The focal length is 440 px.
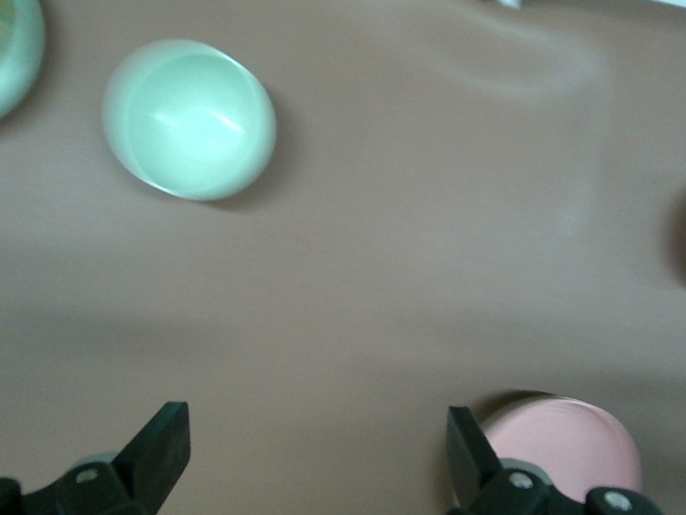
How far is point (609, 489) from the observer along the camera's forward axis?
99mm

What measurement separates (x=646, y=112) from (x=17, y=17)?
0.652 metres

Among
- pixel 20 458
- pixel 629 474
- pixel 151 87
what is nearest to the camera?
pixel 151 87

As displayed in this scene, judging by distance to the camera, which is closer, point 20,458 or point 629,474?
point 20,458

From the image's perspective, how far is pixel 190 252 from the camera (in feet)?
1.457

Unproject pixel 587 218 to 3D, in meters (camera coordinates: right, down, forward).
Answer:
(0.274, -0.044, 0.485)

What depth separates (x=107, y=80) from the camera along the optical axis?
43.5 centimetres

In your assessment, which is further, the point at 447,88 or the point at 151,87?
the point at 447,88

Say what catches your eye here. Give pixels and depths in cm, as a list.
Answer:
- pale pink plate [568,445]: 46.3 cm

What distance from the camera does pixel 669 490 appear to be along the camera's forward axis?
499 mm

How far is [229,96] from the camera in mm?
421

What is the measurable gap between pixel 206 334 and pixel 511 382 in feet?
1.096

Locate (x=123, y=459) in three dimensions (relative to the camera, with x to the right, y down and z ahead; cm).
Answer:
(-5.9, 5.4, 11.5)

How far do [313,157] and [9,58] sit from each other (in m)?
0.298

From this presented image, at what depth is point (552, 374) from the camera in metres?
0.483

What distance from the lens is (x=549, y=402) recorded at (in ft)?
1.495

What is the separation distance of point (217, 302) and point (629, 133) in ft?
1.606

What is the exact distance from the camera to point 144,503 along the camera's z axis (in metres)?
0.117
